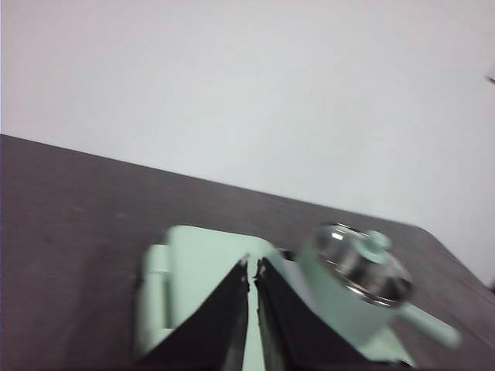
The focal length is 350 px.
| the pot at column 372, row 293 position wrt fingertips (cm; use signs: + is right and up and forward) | (14.5, -20.4, 25.4) |
